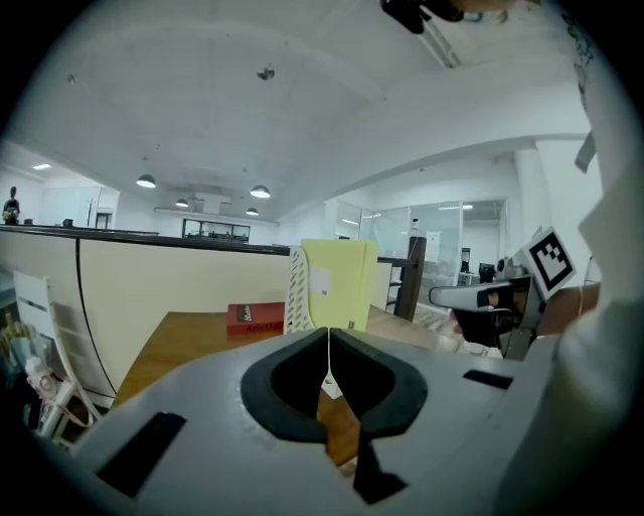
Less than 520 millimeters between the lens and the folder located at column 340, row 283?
Yes
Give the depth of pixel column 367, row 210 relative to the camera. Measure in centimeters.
427.6
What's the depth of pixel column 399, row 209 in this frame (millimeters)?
3650
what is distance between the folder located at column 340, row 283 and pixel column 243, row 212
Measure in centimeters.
620.2
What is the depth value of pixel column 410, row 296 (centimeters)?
144.0
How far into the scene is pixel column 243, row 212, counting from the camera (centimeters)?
531.4
